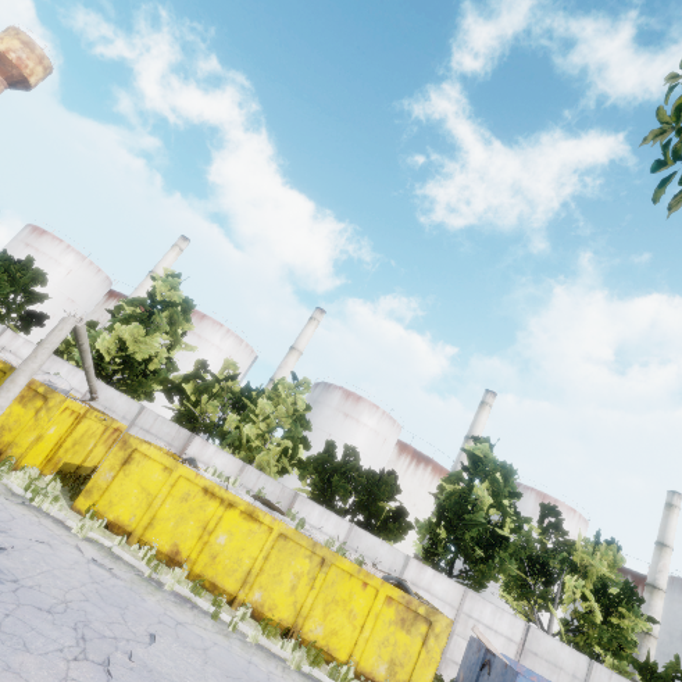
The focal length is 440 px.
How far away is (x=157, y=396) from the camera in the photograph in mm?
52409

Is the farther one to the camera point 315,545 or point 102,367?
point 102,367

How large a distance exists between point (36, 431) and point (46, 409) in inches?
28.8

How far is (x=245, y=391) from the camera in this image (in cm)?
2752

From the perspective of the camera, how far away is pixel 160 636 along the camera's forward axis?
859 centimetres

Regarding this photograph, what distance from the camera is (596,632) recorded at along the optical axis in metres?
21.5

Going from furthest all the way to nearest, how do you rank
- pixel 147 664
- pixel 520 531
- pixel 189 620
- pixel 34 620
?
pixel 520 531
pixel 189 620
pixel 147 664
pixel 34 620

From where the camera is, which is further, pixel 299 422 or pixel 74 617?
pixel 299 422

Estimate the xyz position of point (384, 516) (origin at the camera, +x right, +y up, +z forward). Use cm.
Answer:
(242, -966, 2473)

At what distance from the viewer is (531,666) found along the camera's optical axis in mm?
19017

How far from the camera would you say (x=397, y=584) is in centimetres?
1437

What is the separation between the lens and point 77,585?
9048 mm

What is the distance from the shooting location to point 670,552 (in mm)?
50246

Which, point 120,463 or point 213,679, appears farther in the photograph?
point 120,463

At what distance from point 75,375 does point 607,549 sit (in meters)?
29.2

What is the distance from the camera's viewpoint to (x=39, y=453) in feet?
49.7

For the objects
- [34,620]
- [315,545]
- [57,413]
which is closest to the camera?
[34,620]

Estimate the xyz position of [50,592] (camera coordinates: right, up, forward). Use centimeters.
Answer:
(-519, -450, 820)

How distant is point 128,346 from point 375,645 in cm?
1978

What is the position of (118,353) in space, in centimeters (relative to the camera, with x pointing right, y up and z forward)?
(-1163, -64, 2366)

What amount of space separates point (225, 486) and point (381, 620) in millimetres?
6514

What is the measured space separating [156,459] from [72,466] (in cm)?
518

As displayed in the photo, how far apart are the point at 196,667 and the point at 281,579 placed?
5.28 metres
